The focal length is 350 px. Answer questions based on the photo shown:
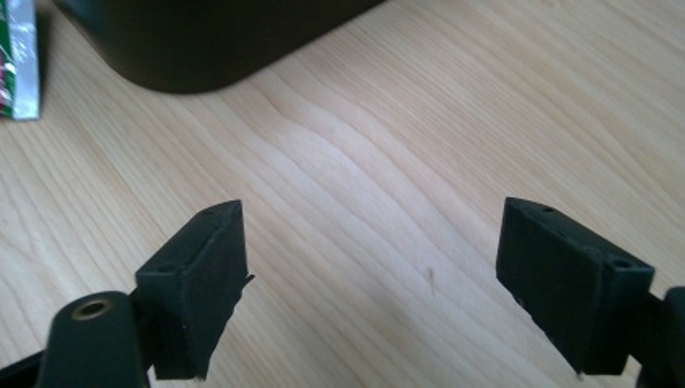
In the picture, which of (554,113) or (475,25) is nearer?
(554,113)

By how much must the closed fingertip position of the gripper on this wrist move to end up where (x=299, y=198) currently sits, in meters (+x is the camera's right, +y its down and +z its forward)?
(-0.026, -0.005, 0.033)

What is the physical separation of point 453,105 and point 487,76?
32mm

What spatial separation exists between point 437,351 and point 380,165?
0.256 feet

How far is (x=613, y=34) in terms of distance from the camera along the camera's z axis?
222 millimetres

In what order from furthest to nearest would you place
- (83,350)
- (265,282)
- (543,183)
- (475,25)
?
(475,25), (543,183), (265,282), (83,350)

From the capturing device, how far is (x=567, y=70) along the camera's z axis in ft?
0.66

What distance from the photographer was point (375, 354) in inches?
4.92

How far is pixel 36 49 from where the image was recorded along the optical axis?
0.501 feet

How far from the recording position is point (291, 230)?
13.9 centimetres

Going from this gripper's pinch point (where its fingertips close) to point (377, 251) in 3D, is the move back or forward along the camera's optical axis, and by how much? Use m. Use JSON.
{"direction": "forward", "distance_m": 0.028}

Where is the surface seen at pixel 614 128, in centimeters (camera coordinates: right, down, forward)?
(14.7, -3.5, 18.8)

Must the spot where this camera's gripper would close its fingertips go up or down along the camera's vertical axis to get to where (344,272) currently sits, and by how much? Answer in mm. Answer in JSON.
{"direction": "down", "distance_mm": 24}

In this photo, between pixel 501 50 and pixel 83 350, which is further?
pixel 501 50

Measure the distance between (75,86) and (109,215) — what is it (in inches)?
2.60

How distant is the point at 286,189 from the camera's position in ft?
0.48

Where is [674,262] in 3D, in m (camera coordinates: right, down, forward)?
(0.150, 0.031, 0.158)

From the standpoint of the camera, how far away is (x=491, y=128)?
175 millimetres

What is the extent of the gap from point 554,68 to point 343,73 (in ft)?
0.41

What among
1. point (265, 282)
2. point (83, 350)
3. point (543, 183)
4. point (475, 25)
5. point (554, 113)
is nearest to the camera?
point (83, 350)

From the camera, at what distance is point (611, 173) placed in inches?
6.86

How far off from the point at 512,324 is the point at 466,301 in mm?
20

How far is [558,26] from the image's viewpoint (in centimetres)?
21.8

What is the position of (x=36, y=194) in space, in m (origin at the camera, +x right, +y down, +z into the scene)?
(-0.116, 0.000, 0.132)

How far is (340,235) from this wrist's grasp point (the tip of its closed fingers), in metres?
0.03

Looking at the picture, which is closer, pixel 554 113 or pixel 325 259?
pixel 325 259

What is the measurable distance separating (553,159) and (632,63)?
0.10 meters
